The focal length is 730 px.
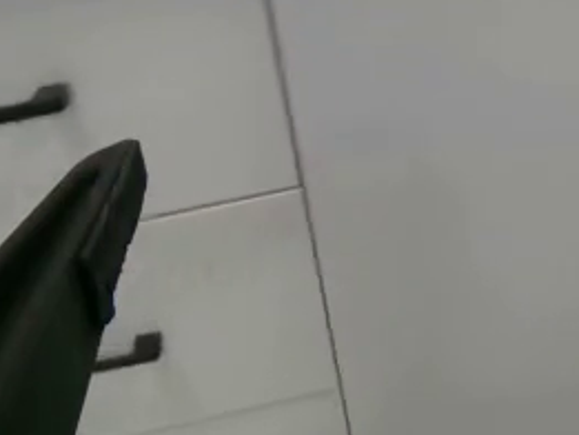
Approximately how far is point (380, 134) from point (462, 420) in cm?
34.3

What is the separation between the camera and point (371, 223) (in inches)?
22.60

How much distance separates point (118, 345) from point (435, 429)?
1.064ft

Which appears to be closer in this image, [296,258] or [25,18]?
[25,18]

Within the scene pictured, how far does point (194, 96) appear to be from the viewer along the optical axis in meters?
0.50

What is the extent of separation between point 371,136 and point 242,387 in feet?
0.86

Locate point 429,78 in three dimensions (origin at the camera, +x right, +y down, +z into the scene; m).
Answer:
(0.101, -0.100, 0.512)

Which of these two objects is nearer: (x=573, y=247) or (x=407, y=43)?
(x=407, y=43)

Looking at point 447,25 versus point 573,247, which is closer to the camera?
point 447,25

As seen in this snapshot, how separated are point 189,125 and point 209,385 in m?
0.25

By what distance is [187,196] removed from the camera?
1.774ft

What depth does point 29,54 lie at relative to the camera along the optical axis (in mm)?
473

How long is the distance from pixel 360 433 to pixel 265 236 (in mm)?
254

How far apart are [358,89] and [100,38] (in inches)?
6.82

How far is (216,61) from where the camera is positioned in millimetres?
488

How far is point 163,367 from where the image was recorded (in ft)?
2.05

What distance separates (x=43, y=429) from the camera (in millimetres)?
94

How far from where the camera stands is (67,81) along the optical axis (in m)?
0.48

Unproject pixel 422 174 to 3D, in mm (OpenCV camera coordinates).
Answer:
(104, -34, 555)

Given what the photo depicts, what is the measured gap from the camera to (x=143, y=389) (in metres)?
0.64

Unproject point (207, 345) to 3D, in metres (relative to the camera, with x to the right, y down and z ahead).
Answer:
(-0.067, 0.106, 0.618)
